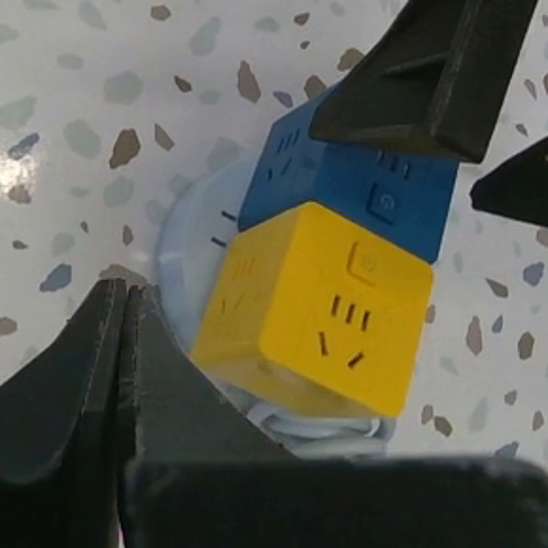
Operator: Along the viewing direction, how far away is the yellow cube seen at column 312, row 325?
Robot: Roughly 24.6 cm
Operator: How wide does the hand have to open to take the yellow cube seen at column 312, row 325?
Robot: Roughly 7.8 cm
